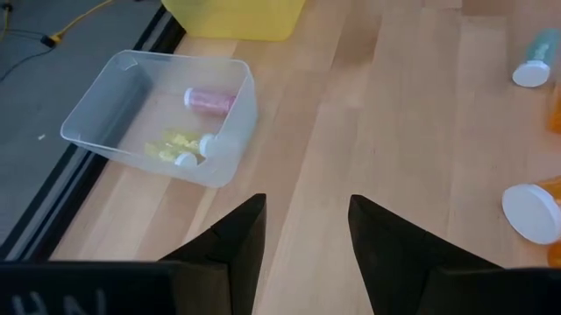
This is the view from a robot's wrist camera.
Which way would a fan aimed from the white cap near (530,208) at the pink vial push the air, left or right as seen by the camera?
Options: right | left
=> left
Which side of the pink vial, right or left in the camera view, faces away from the white cap near (530,208)?
Options: left | right
=> left
Does the white cap near (530,208) miss out on being the more distant of it and the pink vial from the lens?
Options: yes | no
=> yes
If they were exactly equal in size, which would fill more of the frame: the white cap near (530,208) or the pink vial?
Options: the pink vial | the white cap
=> the white cap
If the items were listed from top to bottom as they appear in the image, would the white cap near (530,208) come after the pink vial?
Options: no | yes
=> yes
